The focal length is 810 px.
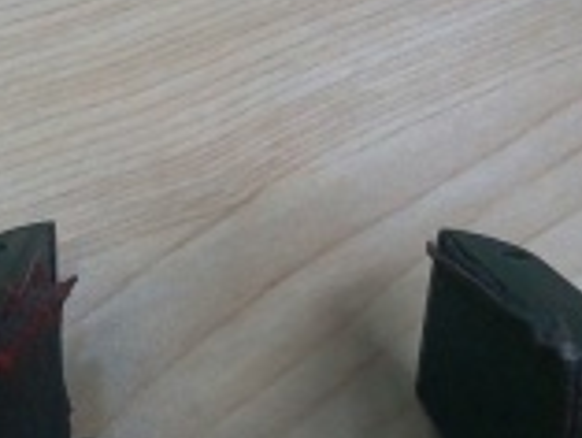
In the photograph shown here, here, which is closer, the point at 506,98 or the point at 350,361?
the point at 350,361

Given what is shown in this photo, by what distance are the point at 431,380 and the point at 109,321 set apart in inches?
1.71

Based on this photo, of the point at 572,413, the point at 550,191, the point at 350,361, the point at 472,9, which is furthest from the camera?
the point at 472,9

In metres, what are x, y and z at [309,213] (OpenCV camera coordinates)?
(0.002, -0.001, 0.123)

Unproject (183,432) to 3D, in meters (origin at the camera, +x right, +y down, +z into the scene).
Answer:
(-0.014, 0.028, 0.102)

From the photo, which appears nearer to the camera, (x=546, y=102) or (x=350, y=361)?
(x=350, y=361)

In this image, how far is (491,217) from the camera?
0.420 ft

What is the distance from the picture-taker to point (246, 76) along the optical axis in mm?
137

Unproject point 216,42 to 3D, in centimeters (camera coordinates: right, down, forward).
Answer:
(-1.3, -3.0, 14.0)

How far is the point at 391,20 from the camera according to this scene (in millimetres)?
148

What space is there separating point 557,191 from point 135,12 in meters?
0.076

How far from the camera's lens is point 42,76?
0.131m

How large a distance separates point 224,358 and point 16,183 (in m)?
0.042

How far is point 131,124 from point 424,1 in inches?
2.34

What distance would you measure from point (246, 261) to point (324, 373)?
0.020 metres

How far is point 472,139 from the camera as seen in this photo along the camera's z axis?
136 millimetres

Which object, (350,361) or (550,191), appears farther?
(550,191)

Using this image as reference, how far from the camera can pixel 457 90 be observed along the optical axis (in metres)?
0.141

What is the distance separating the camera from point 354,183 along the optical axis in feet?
0.418

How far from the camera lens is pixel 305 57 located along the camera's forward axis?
0.462ft

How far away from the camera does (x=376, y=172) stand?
0.129 metres

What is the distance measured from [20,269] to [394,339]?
0.179ft

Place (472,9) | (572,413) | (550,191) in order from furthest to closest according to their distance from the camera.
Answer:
(472,9) → (550,191) → (572,413)
